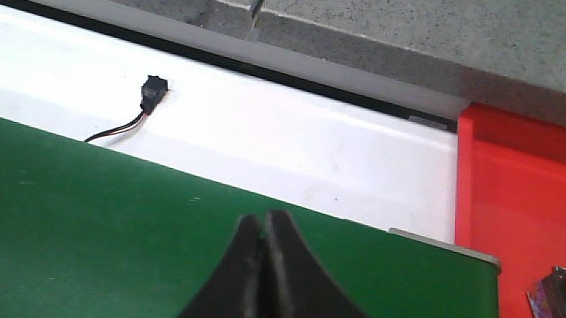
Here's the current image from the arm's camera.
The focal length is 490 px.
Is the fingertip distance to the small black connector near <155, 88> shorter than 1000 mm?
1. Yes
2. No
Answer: 1
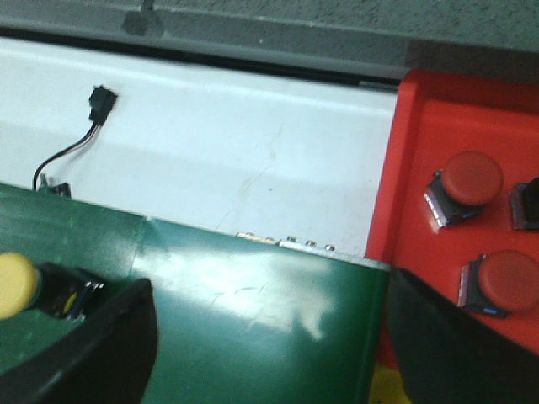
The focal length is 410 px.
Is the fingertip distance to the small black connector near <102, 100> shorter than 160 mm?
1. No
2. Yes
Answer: 1
